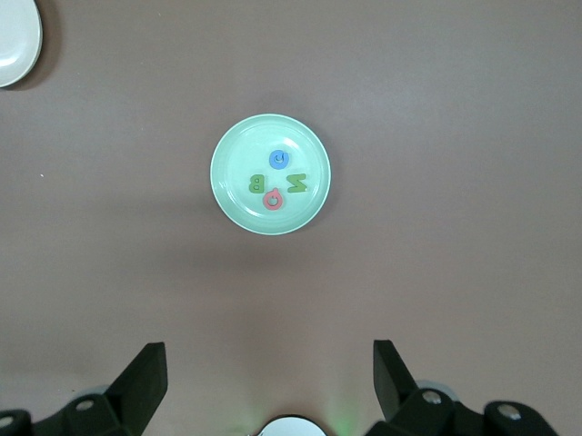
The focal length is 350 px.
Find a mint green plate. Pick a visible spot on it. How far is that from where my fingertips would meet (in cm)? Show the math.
Where the fingertips would meet: pixel (269, 347), depth ≈ 16.4 cm
Mint green plate: pixel (269, 167), depth ≈ 59.7 cm
Forward = object depth − fingertip depth = 59.7 − 16.4 = 43.3 cm
Right of the fingertips ≈ -2.9 cm
Down from the fingertips ≈ -14.8 cm
Straight-line distance = √(forward² + right² + down²) = √(43.3² + (-2.9)² + (-14.8)²) = 45.9 cm
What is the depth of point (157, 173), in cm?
61.6
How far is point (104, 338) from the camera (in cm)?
69.2
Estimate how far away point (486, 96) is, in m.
0.554
